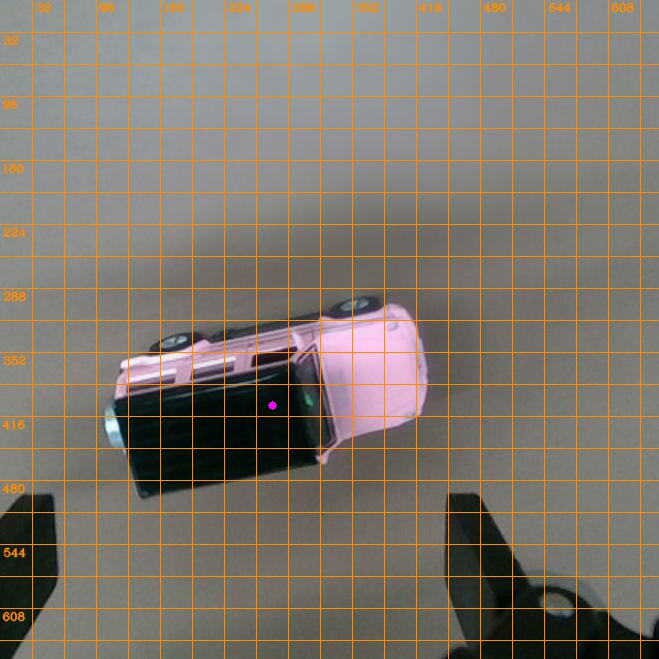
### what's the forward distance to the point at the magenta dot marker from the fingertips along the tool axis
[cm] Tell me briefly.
Roughly 7.6 centimetres ahead of the tips.

